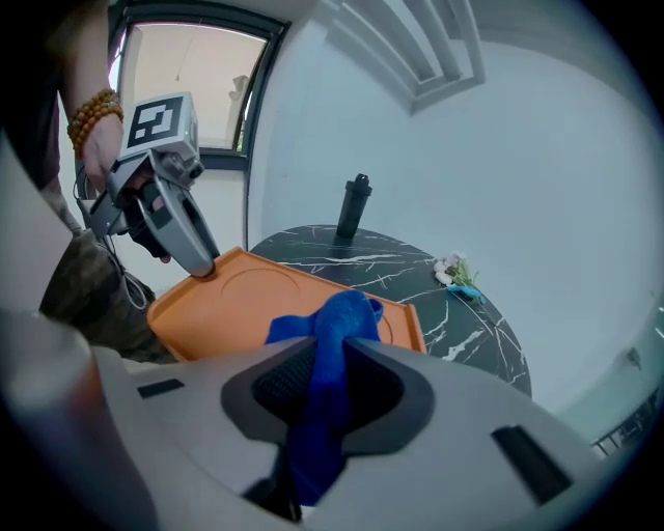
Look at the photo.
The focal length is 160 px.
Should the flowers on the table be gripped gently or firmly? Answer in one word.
Gently

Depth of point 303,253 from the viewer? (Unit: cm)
38.5 centimetres

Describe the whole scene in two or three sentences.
A gripper in the foreground holds a blue cloth over an orange tray, beside a dark round table with white marble-like veins. A bottle and a small bunch of flowers sit on the table. On the left, a person wearing a beaded bracelet holds another gripper at the edge of the tray, with a window behind.

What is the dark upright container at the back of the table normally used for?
Holding drinks

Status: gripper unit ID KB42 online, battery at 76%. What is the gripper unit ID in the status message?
The gripper unit ID is KB42.

